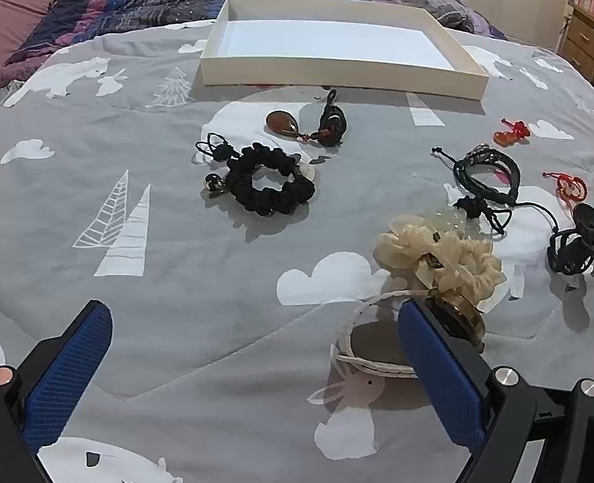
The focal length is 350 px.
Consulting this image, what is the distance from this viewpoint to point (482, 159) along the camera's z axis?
0.283m

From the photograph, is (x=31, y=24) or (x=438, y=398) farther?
(x=31, y=24)

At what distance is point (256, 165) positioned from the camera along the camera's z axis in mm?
267

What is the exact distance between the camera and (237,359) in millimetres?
182

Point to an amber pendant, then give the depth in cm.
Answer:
[286,122], 29.3 cm

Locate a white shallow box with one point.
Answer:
[342,62]

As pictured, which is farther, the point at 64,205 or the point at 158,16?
the point at 158,16

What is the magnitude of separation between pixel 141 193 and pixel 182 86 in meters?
0.161

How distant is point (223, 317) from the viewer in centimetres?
19.7

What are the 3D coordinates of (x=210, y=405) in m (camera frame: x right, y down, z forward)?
(-0.042, 0.087, 0.166)

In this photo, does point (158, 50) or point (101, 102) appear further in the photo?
point (158, 50)

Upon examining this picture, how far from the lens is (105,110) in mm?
312

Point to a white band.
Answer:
(372,354)

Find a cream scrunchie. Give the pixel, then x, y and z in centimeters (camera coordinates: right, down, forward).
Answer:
[439, 257], at (7.4, 1.0, 17.2)

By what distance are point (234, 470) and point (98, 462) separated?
0.073 metres

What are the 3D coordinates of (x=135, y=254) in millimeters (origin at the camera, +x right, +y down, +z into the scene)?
(-107, 10, 216)

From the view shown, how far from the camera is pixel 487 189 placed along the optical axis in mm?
256

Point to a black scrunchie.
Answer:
(269,183)

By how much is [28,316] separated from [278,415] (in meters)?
0.171

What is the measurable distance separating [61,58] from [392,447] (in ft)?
2.068

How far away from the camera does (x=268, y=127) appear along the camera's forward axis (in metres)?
0.297

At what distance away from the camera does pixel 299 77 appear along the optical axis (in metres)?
0.333
